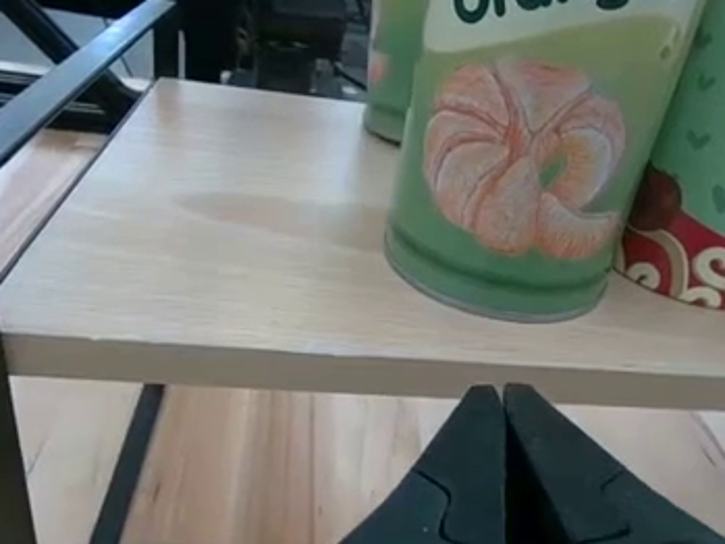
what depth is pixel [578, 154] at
6.1 in
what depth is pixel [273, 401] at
14.5 in
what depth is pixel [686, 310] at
7.6 in
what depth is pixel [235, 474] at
12.7 in
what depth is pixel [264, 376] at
6.1 in
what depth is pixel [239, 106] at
11.4 in
